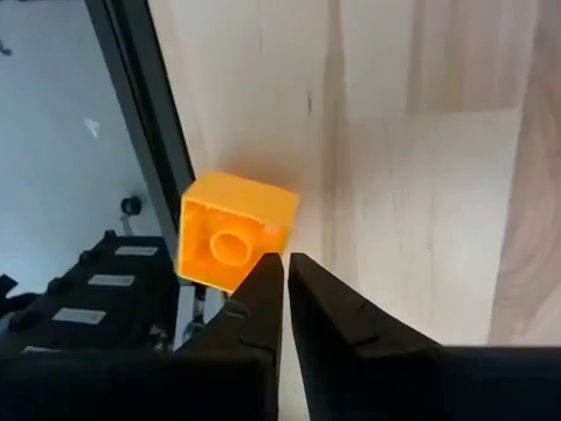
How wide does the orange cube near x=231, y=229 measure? Just about 3.3 centimeters.
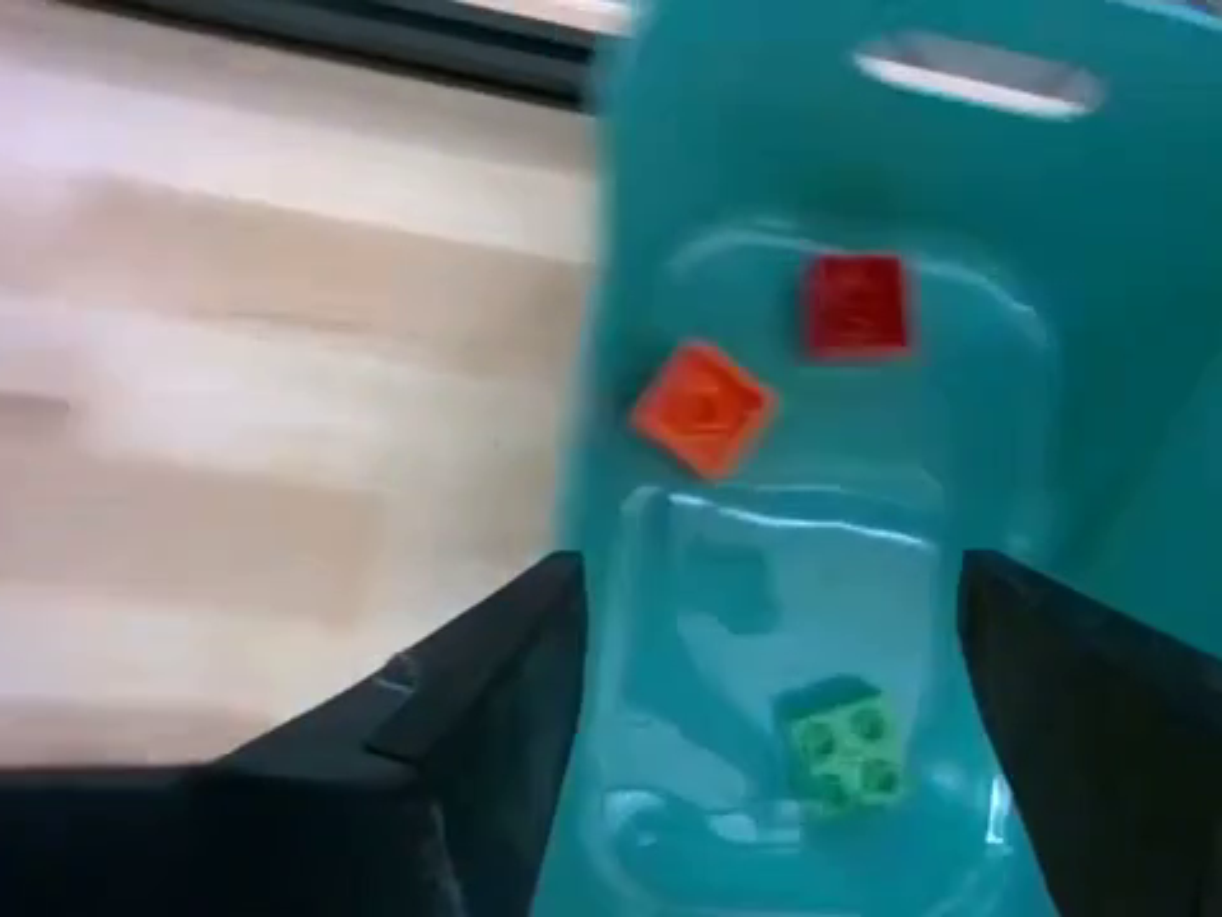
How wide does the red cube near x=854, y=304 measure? Just about 3.4 centimeters.
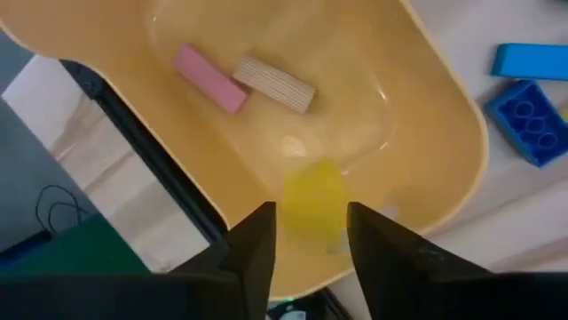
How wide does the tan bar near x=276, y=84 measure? Just about 2.5 centimeters.
